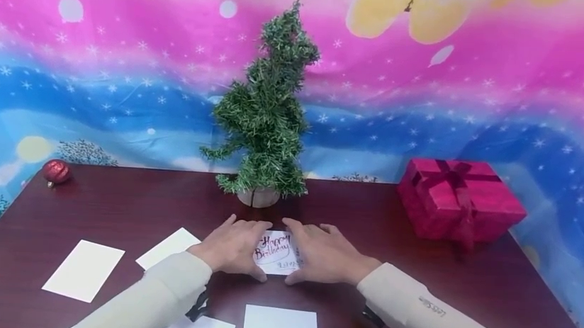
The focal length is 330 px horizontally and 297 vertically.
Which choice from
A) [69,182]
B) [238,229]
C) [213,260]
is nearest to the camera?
[213,260]

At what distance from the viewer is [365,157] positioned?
0.773m

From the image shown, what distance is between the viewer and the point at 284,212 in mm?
695

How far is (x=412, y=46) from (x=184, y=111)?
0.416 meters

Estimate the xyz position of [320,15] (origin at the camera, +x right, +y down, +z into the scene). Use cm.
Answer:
(4.3, -26.0, 55.9)

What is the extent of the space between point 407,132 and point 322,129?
0.570 ft

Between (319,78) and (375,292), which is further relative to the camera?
(319,78)

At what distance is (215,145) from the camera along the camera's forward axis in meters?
0.698

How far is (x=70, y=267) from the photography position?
49.3 centimetres

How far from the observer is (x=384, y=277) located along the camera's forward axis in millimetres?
450

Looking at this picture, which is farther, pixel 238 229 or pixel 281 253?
pixel 281 253

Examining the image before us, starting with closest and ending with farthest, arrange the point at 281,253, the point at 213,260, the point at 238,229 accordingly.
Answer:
the point at 213,260 < the point at 238,229 < the point at 281,253

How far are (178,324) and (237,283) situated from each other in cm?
11.8

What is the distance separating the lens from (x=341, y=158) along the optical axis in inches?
30.32

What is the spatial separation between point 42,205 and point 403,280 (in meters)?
0.669

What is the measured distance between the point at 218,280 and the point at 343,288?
20.9cm

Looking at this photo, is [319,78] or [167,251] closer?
[167,251]

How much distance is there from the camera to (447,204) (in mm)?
639

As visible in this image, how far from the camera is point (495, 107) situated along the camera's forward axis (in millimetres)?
683

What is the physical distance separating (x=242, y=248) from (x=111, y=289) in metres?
0.233

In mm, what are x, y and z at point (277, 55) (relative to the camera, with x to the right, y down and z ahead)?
(-21, -171, 488)

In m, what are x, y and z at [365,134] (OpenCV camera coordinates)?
(0.148, -0.066, 0.733)

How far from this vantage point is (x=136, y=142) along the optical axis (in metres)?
0.662
